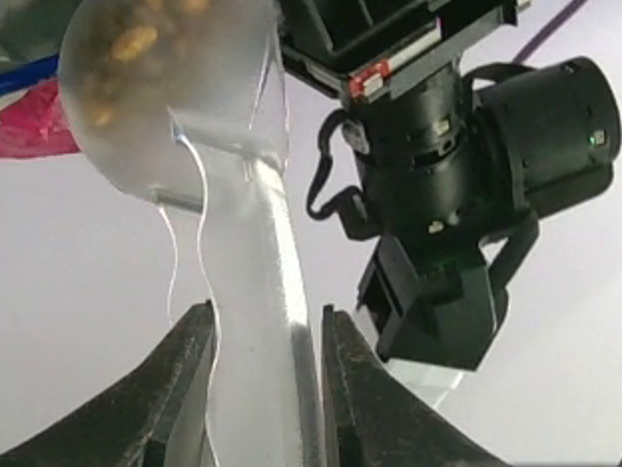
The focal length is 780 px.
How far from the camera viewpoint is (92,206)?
0.733 metres

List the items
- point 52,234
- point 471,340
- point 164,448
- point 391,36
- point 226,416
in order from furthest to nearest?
point 52,234, point 471,340, point 391,36, point 226,416, point 164,448

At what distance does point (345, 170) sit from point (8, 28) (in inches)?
19.11

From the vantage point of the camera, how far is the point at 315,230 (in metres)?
0.770

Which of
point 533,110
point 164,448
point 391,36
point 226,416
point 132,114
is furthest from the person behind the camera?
point 533,110

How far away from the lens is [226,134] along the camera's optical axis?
16.3 cm

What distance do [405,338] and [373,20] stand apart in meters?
0.183

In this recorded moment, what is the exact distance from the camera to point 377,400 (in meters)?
0.099

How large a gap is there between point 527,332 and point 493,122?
0.540m

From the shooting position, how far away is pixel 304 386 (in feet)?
0.431

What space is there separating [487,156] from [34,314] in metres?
0.533

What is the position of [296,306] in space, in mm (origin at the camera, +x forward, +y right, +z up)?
(142, -3, -13)

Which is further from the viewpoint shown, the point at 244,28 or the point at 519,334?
the point at 519,334

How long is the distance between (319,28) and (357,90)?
2.8 centimetres

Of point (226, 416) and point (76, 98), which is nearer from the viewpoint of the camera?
point (226, 416)

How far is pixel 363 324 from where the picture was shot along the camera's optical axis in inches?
18.03

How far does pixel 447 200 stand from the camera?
387mm

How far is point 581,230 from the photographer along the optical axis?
0.835 metres

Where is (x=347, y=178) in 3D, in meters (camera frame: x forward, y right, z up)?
(0.753, 0.035, 0.053)

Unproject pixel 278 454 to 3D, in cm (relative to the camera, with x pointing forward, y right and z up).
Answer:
(12.4, -0.5, -3.5)

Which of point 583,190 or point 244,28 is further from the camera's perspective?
point 583,190

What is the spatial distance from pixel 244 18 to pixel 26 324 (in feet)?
2.178

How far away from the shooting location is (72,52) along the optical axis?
0.174m
